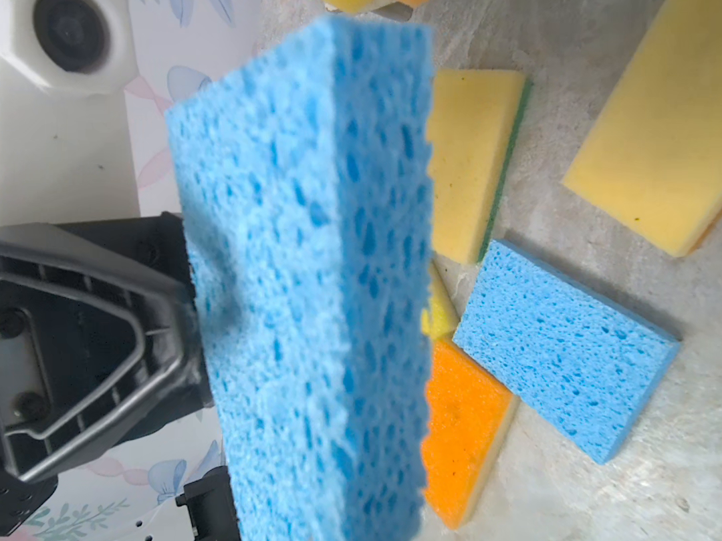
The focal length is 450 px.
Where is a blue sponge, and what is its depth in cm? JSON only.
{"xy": [577, 354], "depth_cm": 25.4}
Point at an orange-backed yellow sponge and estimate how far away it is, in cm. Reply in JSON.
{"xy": [470, 401], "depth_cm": 31.0}
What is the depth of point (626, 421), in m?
0.235
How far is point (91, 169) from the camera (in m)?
0.154
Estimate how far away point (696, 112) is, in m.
0.200
